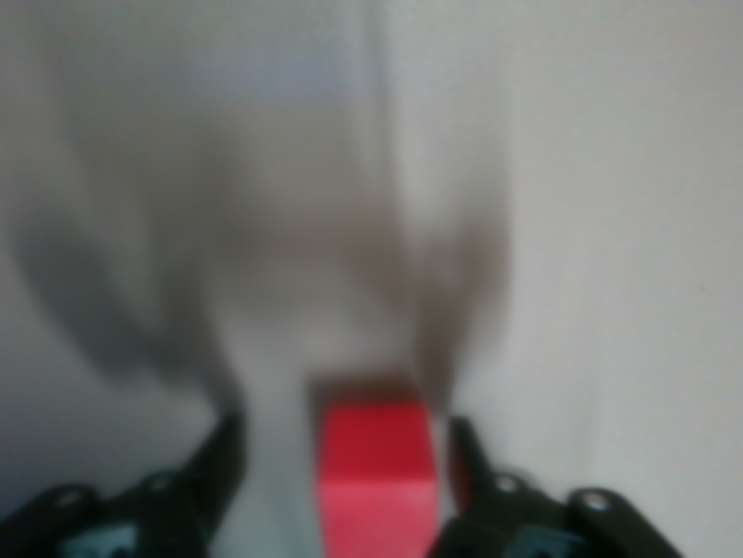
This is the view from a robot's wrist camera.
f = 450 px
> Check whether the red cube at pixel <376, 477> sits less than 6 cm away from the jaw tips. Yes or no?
yes
